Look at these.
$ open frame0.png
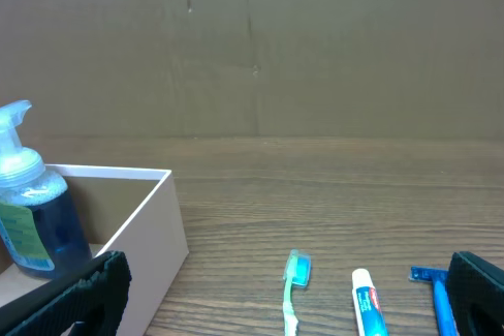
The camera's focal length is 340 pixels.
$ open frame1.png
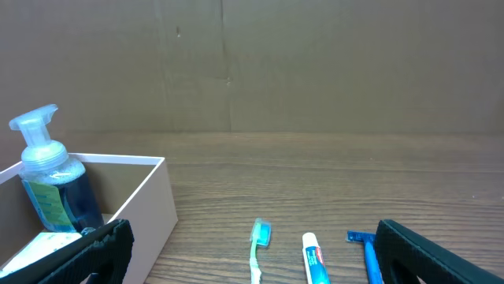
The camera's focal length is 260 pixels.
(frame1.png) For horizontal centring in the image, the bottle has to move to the right.
